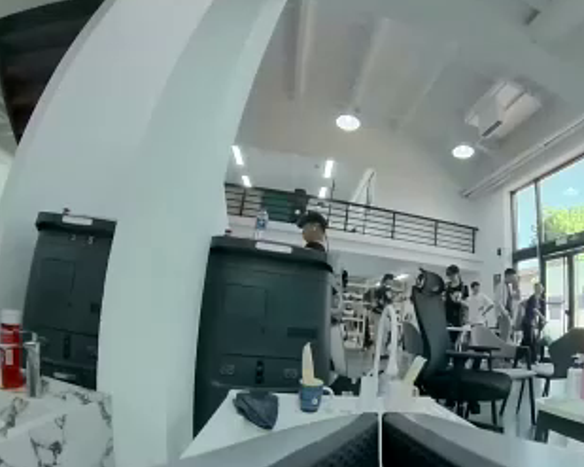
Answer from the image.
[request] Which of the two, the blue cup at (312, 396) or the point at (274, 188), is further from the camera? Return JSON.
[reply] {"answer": "point at (274, 188)"}
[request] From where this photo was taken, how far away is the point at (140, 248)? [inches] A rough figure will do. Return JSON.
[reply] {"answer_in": 31}
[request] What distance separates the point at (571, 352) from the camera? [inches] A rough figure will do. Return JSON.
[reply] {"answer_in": 51}
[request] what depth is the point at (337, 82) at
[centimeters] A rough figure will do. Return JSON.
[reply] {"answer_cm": 608}
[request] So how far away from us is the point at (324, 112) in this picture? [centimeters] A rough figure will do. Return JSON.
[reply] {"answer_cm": 676}
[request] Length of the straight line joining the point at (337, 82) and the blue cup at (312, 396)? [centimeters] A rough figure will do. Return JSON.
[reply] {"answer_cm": 662}
